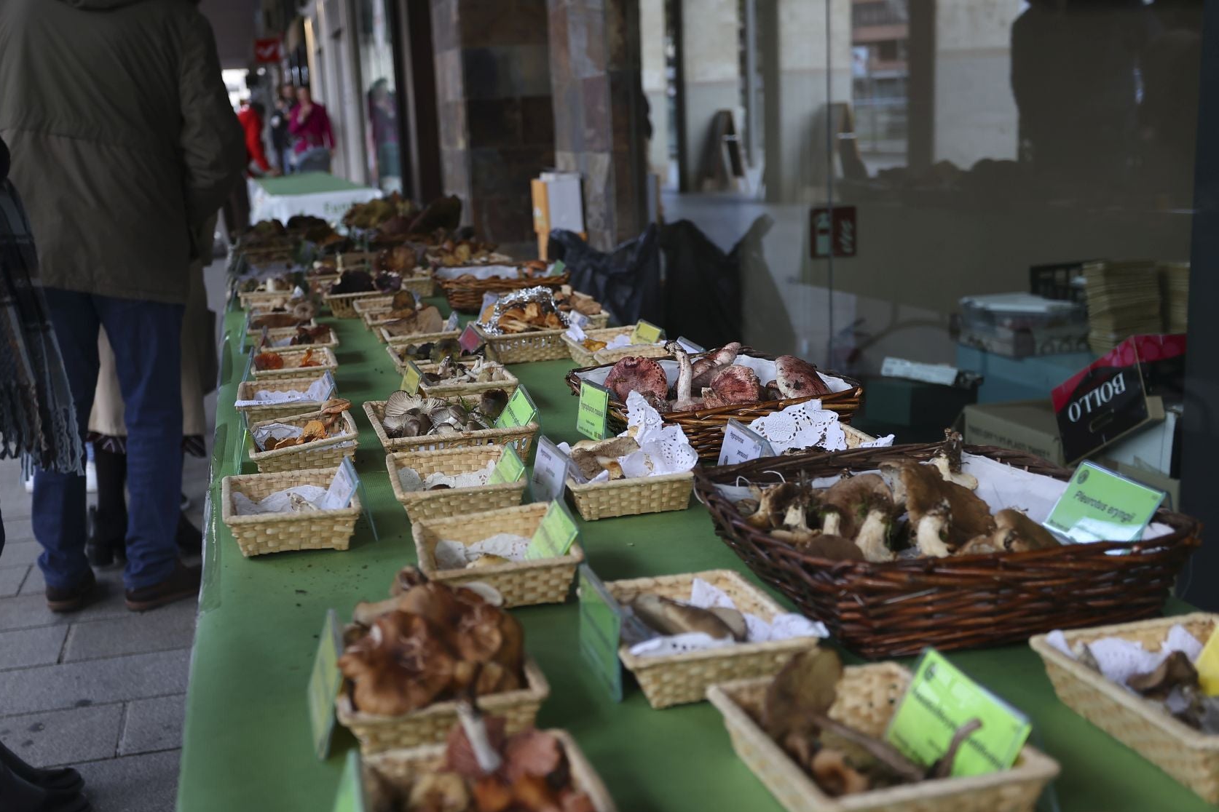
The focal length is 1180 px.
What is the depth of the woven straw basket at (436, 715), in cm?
110.6
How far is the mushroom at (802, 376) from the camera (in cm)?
210.9
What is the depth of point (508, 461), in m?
1.83
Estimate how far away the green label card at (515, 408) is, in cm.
213.1
